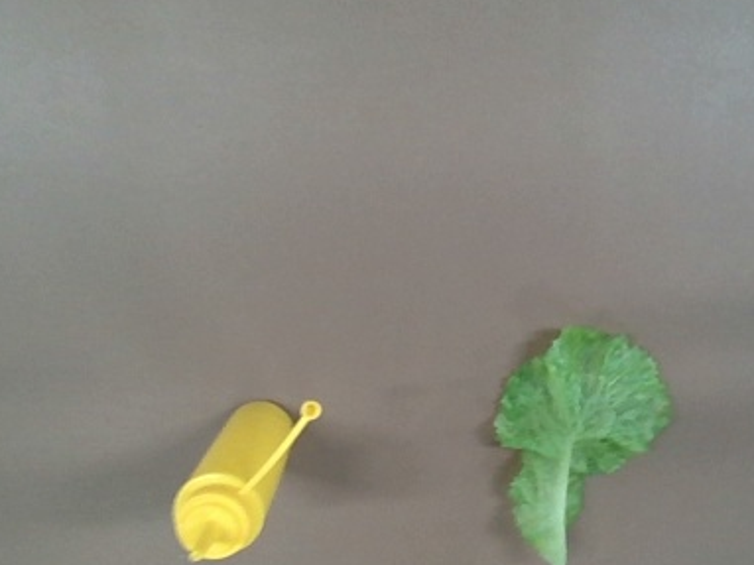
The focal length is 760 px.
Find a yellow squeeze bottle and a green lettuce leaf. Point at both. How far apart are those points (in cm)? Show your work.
Yellow squeeze bottle: pixel (223, 501), depth ~ 39.7 cm
Green lettuce leaf: pixel (587, 406), depth ~ 53.3 cm
Gap in the image plane ~ 22.0 cm
Depth gap = 53.3 - 39.7 = 13.6 cm
Distance = sqrt(gap in the image plane**2 + depth gap**2) = sqrt(22.0**2 + 13.6**2) = 25.9 cm
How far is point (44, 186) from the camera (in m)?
0.499
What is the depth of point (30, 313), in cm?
51.7
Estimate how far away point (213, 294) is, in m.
0.521
